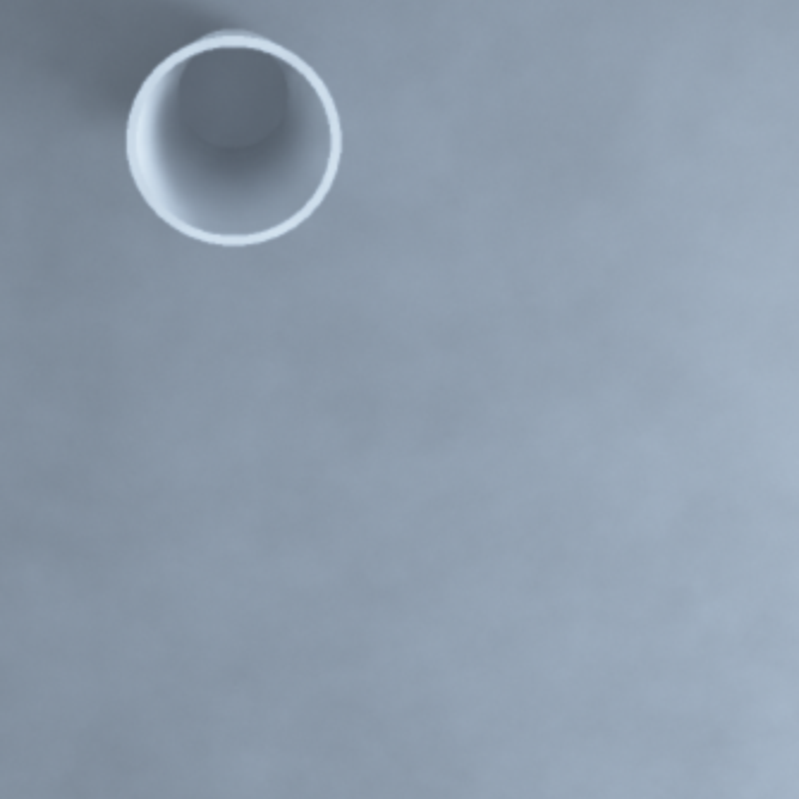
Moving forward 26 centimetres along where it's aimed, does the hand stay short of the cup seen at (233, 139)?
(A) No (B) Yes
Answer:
B
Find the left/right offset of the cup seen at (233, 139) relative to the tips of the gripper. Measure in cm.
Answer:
left: 1.4 centimetres
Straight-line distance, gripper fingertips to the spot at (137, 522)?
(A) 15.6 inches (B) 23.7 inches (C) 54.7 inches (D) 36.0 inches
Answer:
A
